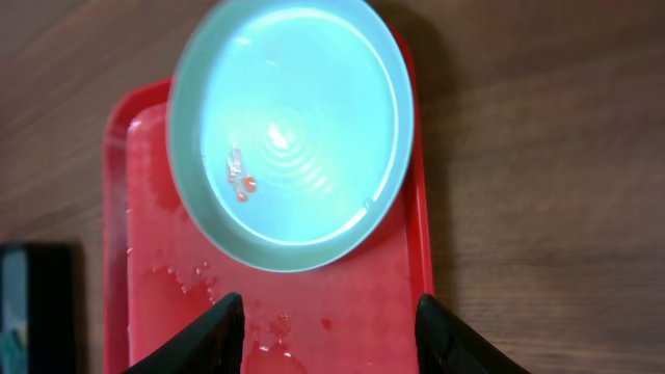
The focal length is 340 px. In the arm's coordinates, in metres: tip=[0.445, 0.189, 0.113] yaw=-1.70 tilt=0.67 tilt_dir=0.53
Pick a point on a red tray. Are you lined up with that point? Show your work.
Red tray: at (328, 313)
Spot straight below the gripper: (412, 262)
Gap right in the image ≈ -0.057 m
Gap up in the image ≈ -0.038 m
Image right, in the arm's axes = (cos(yaw), sin(yaw)) = (cos(-1.70), sin(-1.70)) = (-0.129, -0.992)
Image up, in the arm's axes = (-sin(yaw), cos(yaw)) = (0.992, -0.129)
Move = gap right * image right + gap up * image up = -0.057 * (-0.129, -0.992) + (-0.038) * (0.992, -0.129) = (-0.030, 0.061) m
Goal = tip + move = (0.445, 0.189) + (-0.030, 0.061) = (0.415, 0.250) m
Length of the move = sqrt((-0.030)^2 + 0.061^2) = 0.068 m
Lined up (within 0.02 m)? 0.068 >= 0.02, so no
